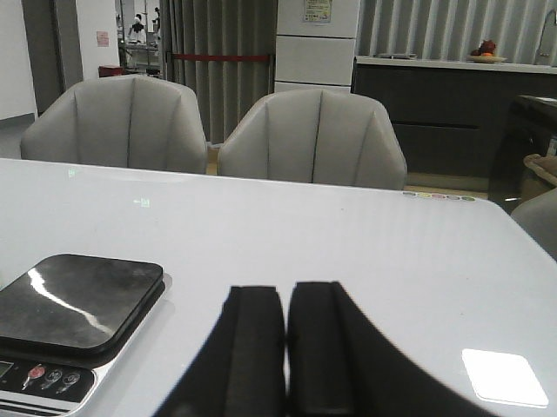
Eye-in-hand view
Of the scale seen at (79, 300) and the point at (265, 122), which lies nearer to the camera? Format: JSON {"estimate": "scale seen at (79, 300)"}
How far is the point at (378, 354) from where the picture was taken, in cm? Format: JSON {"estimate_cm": 8.9}
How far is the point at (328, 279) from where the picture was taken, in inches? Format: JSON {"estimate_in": 20.9}
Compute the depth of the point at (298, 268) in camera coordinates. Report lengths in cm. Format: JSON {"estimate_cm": 55.0}
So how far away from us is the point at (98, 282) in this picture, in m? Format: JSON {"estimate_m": 0.430}
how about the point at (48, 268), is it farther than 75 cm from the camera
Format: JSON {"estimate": false}
